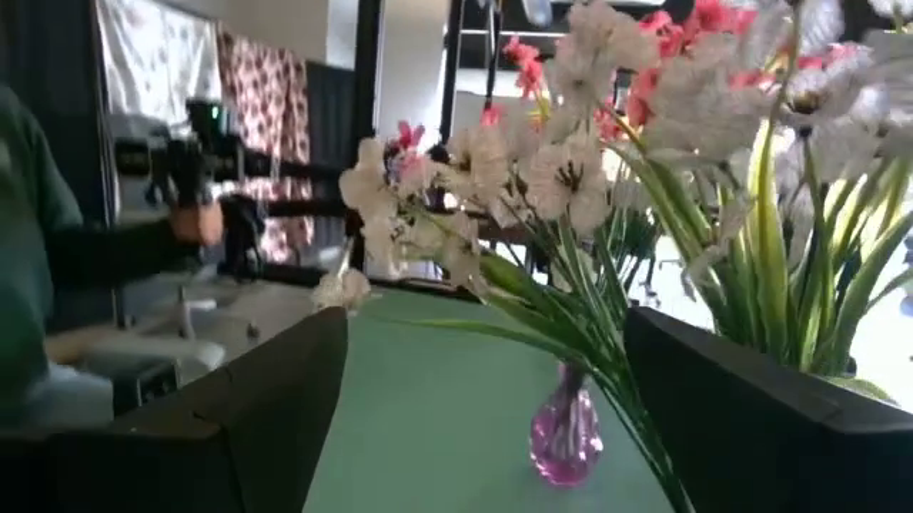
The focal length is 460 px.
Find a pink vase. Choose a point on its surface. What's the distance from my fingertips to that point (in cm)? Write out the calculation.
Where the fingertips would meet: at (496, 331), depth: about 10.9 cm
Pink vase: at (565, 442), depth: about 39.7 cm
Ahead = object depth - fingertip depth = 39.7 - 10.9 = 28.8 cm
Right of the fingertips: about 8.8 cm
Down from the fingertips: about 14.6 cm
Distance = sqrt(ahead^2 + right^2 + down^2) = sqrt(28.8^2 + 8.8^2 + 14.6^2) = 33.5 cm
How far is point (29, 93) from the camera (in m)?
2.042
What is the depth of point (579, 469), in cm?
39.6
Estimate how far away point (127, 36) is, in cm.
239.4
